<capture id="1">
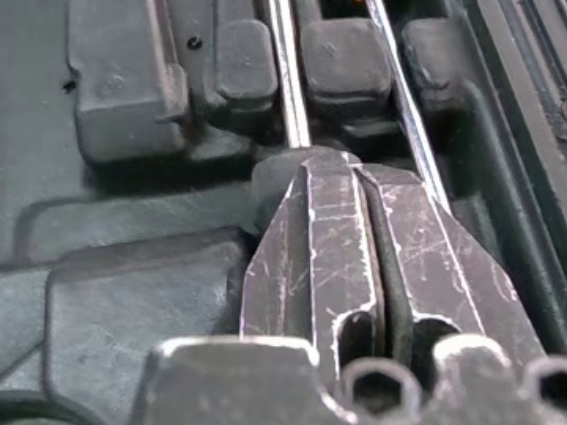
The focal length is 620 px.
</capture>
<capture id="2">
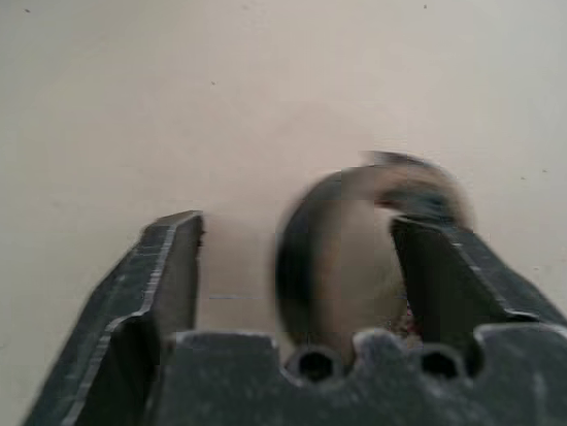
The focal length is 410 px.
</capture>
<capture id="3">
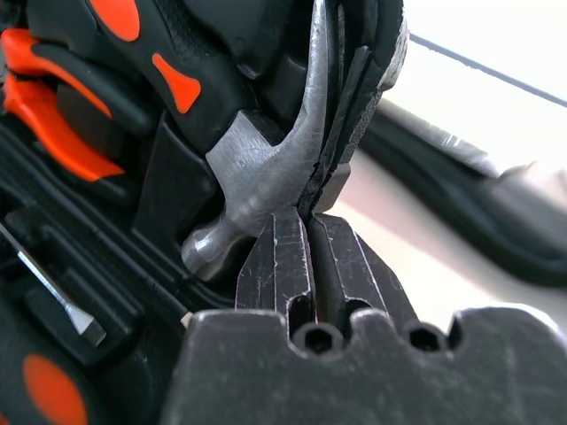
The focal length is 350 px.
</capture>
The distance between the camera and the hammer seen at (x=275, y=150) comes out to 8 centimeters.
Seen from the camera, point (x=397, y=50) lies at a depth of 7 centimeters.
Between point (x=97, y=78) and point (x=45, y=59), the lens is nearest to point (x=97, y=78).
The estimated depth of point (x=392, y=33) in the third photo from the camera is 7 centimeters.
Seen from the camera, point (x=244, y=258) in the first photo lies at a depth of 11 centimeters.
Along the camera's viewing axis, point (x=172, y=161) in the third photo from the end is 13 centimeters out.
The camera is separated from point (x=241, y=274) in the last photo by 6 centimeters.
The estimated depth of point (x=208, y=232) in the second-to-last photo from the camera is 10 centimeters.
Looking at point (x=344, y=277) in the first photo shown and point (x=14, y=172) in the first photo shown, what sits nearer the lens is point (x=344, y=277) in the first photo shown.
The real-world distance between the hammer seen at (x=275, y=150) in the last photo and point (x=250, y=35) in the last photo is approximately 3 centimeters.
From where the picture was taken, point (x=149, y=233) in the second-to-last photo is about 9 centimeters away.
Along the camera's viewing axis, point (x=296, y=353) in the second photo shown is 6 centimeters out.
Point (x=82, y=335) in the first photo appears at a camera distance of 10 centimeters.
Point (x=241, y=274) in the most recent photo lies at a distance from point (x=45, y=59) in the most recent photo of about 15 centimeters.
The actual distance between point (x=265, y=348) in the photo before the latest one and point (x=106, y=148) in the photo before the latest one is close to 8 centimeters.
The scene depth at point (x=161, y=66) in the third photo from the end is 13 centimeters.
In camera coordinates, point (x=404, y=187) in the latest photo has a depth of 30 centimeters.
